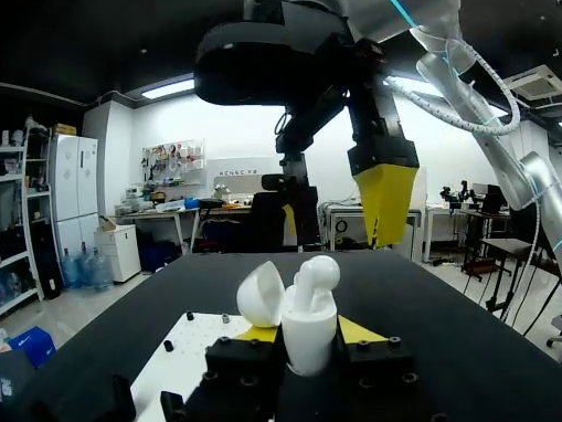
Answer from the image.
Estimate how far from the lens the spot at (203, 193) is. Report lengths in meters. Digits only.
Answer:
3.226
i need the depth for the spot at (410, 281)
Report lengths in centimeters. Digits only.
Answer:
43.3
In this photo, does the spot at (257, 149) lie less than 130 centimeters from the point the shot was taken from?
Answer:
No
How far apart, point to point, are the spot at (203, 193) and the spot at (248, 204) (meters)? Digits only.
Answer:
0.929
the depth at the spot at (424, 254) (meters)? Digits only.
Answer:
2.609
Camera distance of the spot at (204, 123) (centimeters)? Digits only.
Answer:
317.8
